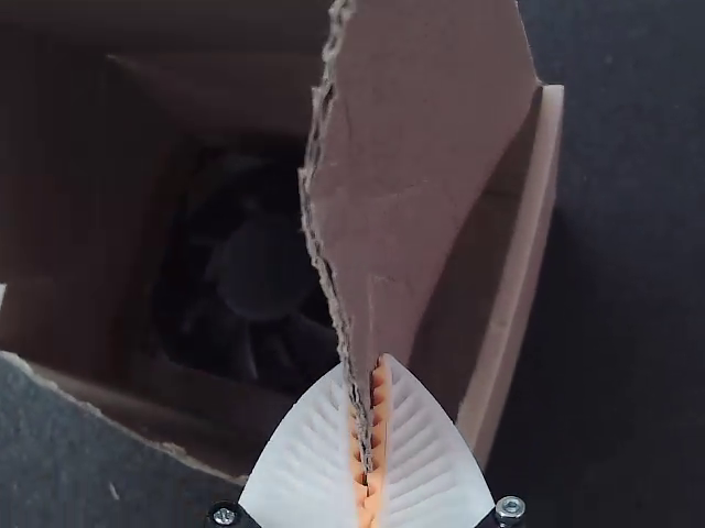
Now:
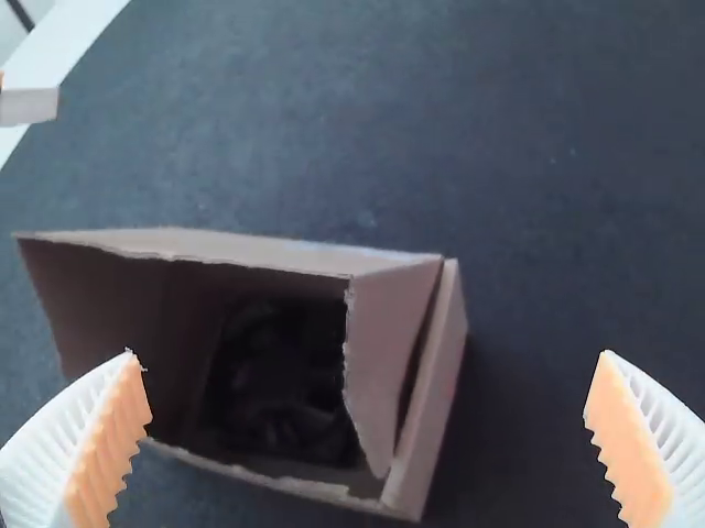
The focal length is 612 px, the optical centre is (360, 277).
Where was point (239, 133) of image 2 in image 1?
out of view
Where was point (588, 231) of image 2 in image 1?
out of view
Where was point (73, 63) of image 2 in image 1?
out of view
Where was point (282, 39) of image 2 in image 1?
out of view
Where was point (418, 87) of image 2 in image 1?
out of view
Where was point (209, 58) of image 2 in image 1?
out of view
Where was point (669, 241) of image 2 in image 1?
out of view
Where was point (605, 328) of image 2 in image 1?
out of view
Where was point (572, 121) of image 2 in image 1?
out of view
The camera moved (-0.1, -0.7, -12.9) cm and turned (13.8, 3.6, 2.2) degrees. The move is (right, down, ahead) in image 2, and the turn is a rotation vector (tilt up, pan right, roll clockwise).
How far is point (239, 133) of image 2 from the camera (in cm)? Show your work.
Match in image 1: out of view, so can't triangulate
Depth ≈ 50.6 cm
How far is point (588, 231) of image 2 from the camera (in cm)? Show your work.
Match in image 1: out of view, so can't triangulate
Depth ≈ 38.2 cm
